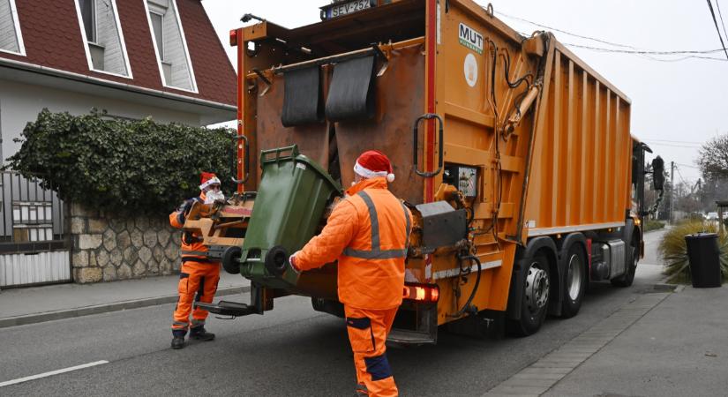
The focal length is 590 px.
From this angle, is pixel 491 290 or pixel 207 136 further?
pixel 207 136

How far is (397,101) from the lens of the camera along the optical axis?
16.3 ft

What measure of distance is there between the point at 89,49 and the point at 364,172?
1209cm

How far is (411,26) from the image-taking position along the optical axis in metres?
5.57

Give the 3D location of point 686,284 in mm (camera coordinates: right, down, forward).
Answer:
(4976, 1329, 9102)

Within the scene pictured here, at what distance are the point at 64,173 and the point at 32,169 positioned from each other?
0.56 meters

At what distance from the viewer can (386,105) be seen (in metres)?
5.03

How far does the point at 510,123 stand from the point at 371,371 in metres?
3.03

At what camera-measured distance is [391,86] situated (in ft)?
16.4

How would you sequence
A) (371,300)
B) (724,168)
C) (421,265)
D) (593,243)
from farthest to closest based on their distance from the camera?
(724,168) → (593,243) → (421,265) → (371,300)

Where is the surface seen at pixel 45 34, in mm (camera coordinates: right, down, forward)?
(-6658, -3421, 12312)

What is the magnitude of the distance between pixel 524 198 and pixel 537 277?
2.82ft

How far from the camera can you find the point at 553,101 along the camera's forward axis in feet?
21.0

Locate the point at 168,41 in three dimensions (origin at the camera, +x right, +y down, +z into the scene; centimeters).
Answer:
(-531, -429, 1603)

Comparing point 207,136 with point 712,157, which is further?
point 712,157

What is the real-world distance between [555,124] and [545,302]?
6.30 ft

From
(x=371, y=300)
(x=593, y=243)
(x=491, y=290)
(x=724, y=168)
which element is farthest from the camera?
(x=724, y=168)

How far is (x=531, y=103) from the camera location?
233 inches

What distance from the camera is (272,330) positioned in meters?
6.57

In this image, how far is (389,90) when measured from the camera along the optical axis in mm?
5008

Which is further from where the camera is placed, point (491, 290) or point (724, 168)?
point (724, 168)

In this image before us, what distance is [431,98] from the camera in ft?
15.2

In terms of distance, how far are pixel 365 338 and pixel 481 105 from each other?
2.64 metres
